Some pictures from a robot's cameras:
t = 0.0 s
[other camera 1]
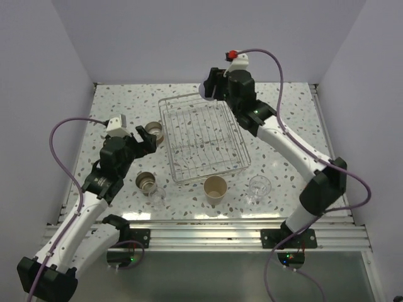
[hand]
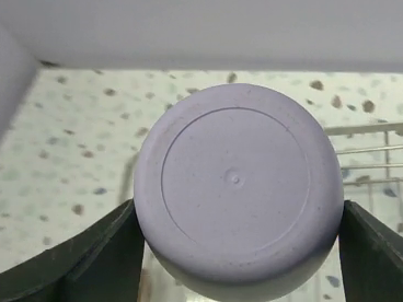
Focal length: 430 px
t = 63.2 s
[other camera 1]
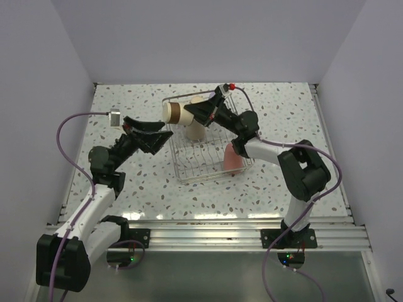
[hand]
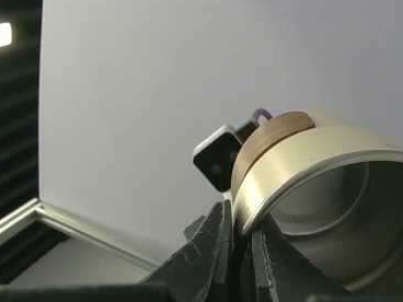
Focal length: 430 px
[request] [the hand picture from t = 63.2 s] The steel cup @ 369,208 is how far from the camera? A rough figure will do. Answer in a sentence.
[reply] The depth at the steel cup @ 369,208 is 18 centimetres.
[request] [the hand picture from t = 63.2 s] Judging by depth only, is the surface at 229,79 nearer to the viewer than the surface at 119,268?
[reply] Yes
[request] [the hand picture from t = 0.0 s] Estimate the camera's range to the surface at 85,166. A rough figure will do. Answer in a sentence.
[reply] The surface at 85,166 has a depth from the camera of 65 centimetres.
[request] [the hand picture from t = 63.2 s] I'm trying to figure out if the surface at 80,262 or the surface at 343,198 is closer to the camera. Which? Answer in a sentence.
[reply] Between the surface at 80,262 and the surface at 343,198, the one more in the foreground is the surface at 343,198.
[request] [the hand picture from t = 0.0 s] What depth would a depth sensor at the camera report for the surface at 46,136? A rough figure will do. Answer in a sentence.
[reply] The camera is separated from the surface at 46,136 by 72 centimetres.
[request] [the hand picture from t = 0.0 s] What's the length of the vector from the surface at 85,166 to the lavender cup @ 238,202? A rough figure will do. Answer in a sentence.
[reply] The vector from the surface at 85,166 to the lavender cup @ 238,202 has a length of 57 centimetres.
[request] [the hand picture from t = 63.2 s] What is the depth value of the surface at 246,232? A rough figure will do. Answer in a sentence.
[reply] The camera is separated from the surface at 246,232 by 12 centimetres.
